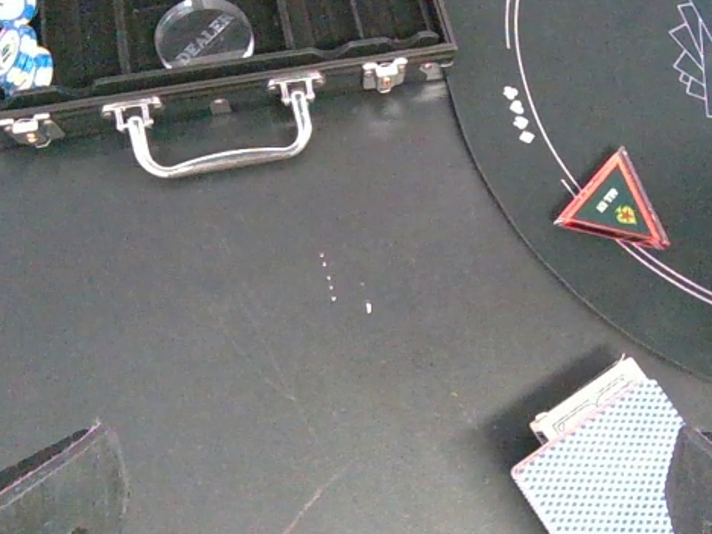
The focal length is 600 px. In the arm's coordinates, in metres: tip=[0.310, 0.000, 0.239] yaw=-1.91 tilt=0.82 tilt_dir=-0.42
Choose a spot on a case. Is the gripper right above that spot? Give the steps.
Case: pixel (361, 47)
Where the gripper would land: (360, 477)
Gap right in the image ≈ -0.007 m
Gap up in the image ≈ 0.240 m
Image right, in the arm's axes = (cos(yaw), sin(yaw)) = (cos(-1.91), sin(-1.91)) = (-0.333, -0.943)
Image up, in the arm's axes = (-sin(yaw), cos(yaw)) = (0.943, -0.333)
Move = gap right × image right + gap up × image up = -0.007 × (-0.333, -0.943) + 0.240 × (0.943, -0.333) = (0.229, -0.073) m
Goal = tip + move = (0.310, 0.000) + (0.229, -0.073) = (0.539, -0.073) m
Distance to move = √(0.229² + (-0.073)²) = 0.240 m
Lined up (within 0.02 m)? 0.240 ≥ 0.02, so no
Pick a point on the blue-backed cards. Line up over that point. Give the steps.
Blue-backed cards: pixel (609, 490)
Where the gripper would land: (360, 477)
Gap right in the image ≈ 0.119 m
Gap up in the image ≈ -0.006 m
Image right, in the arm's axes = (cos(yaw), sin(yaw)) = (cos(-1.91), sin(-1.91)) = (-0.333, -0.943)
Image up, in the arm's axes = (-sin(yaw), cos(yaw)) = (0.943, -0.333)
Move = gap right × image right + gap up × image up = 0.119 × (-0.333, -0.943) + (-0.006) × (0.943, -0.333) = (-0.045, -0.110) m
Goal = tip + move = (0.310, 0.000) + (-0.045, -0.110) = (0.265, -0.110) m
Distance to move = √((-0.045)² + (-0.110)²) = 0.119 m
Already lined up (within 0.02 m)? 0.119 ≥ 0.02, so no
